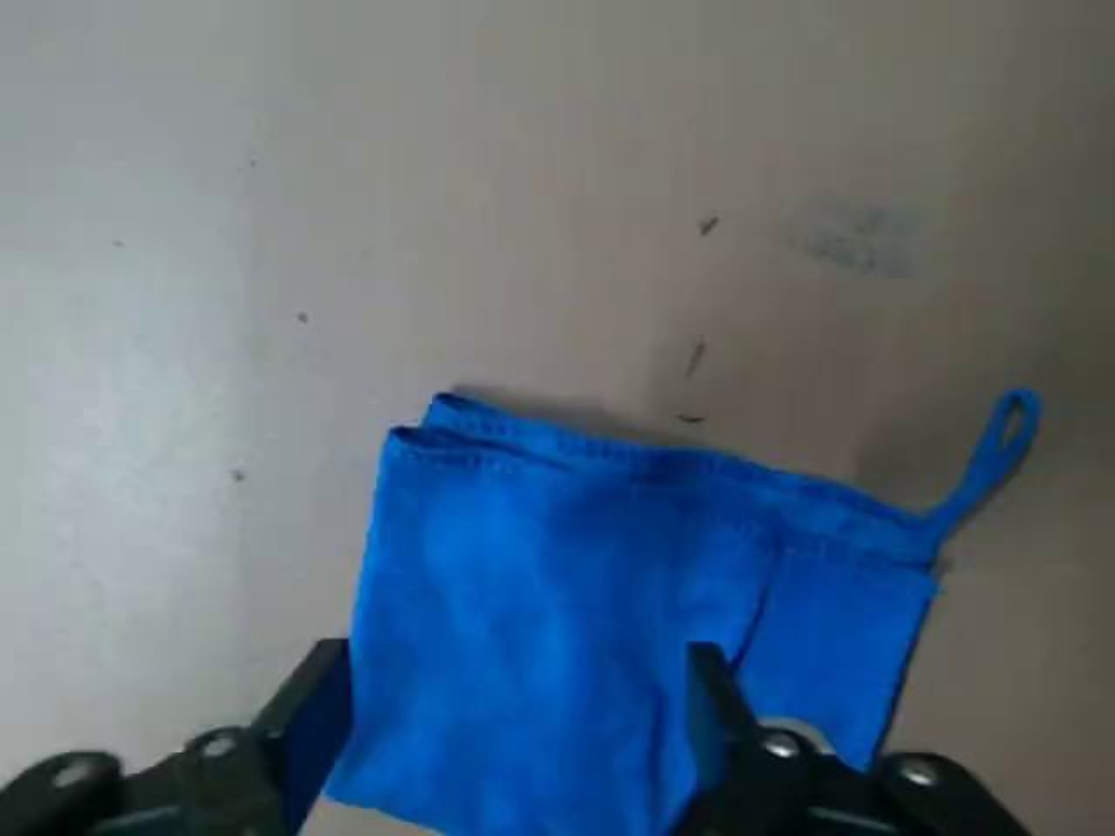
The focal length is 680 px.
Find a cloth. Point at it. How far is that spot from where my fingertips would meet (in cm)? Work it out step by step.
Where the fingertips would meet: pixel (522, 657), depth: about 15.6 cm
Cloth: pixel (547, 565), depth: about 19.9 cm
Ahead = object depth - fingertip depth = 19.9 - 15.6 = 4.3 cm
Right of the fingertips: about 0.5 cm
Down from the fingertips: about -1.2 cm
Straight-line distance = sqrt(ahead^2 + right^2 + down^2) = sqrt(4.3^2 + 0.5^2 + (-1.2)^2) = 4.5 cm
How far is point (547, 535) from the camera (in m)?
0.198
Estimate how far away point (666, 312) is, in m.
0.194
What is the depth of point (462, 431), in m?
0.198
